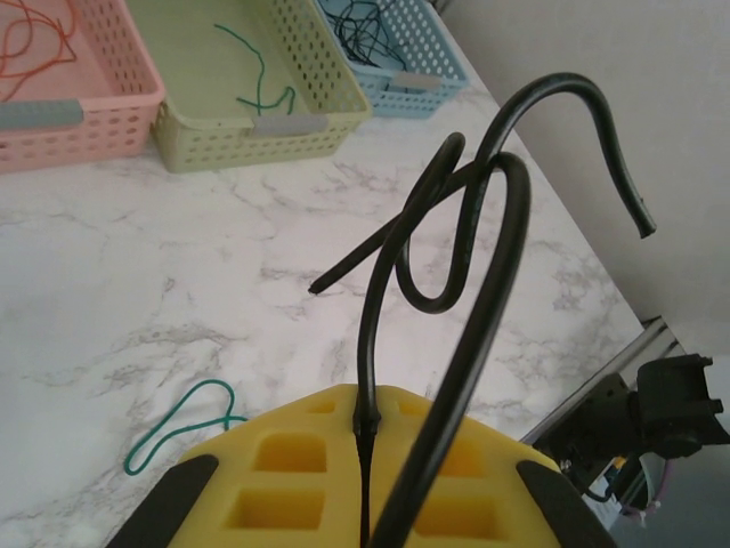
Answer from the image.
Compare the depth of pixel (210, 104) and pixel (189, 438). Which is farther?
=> Pixel (210, 104)
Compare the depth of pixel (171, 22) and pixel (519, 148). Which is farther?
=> Pixel (519, 148)
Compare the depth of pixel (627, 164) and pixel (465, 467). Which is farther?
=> Pixel (627, 164)
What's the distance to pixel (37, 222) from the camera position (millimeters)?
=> 341 mm
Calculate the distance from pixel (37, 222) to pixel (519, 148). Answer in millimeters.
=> 693 mm
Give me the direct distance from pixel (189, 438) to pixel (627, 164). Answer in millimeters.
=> 750 mm
